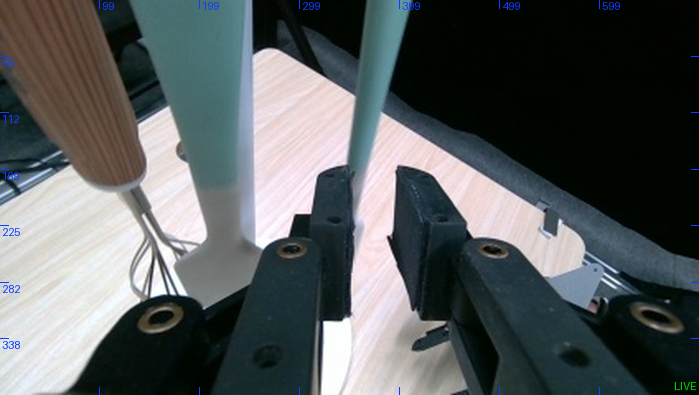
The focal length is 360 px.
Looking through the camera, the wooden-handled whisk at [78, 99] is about 0.076 m away.
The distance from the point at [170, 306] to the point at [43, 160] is 1.401 m.
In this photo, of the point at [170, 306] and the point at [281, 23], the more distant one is the point at [281, 23].
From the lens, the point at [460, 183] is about 0.536 m away.
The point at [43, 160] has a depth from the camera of 1.108 m.
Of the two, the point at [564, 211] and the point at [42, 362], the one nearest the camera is the point at [42, 362].
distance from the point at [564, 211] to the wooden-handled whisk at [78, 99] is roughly 1.556 m
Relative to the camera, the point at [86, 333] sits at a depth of 0.333 m.
